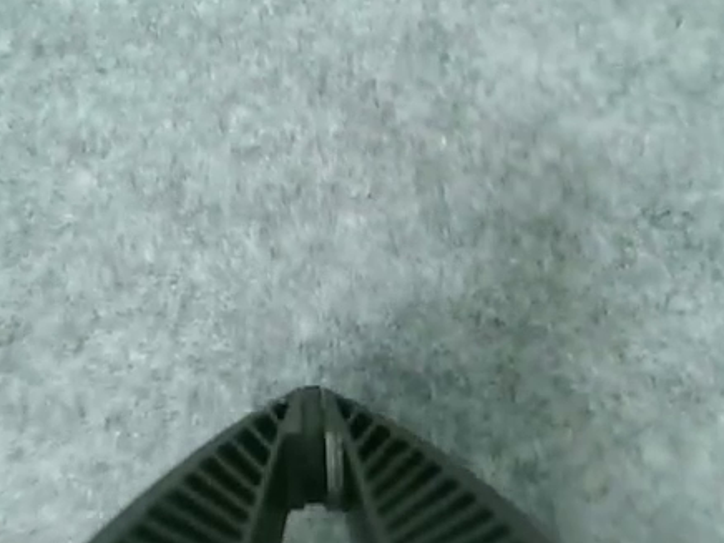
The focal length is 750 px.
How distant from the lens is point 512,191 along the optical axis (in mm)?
188

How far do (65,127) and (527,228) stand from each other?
0.116 m

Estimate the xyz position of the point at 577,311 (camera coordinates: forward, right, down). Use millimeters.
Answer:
(178, 51, 10)

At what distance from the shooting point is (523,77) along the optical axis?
0.661ft

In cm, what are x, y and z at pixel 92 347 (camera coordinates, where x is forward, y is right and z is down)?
(16.8, -6.0, 1.7)

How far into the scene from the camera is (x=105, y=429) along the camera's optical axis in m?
0.161

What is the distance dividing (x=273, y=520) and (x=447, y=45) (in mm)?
141

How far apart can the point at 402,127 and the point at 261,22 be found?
0.049m

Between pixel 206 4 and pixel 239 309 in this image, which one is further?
pixel 206 4

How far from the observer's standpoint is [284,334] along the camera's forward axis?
17.2 cm

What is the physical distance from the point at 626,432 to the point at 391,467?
0.083 m

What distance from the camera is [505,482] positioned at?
0.163 metres

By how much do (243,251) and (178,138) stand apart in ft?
0.111

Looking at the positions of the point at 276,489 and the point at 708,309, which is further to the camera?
the point at 708,309

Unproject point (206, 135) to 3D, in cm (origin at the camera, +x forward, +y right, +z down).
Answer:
(18.6, -3.8, -3.4)

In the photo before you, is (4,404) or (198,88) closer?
(4,404)

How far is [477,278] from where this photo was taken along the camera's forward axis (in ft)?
0.590

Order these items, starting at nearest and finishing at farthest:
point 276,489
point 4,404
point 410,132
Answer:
point 276,489, point 4,404, point 410,132

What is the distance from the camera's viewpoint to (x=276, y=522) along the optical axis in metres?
0.110

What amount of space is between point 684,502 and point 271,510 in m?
0.103

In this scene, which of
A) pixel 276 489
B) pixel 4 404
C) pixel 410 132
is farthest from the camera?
pixel 410 132

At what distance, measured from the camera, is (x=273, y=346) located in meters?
0.170

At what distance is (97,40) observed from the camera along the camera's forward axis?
19.7 centimetres
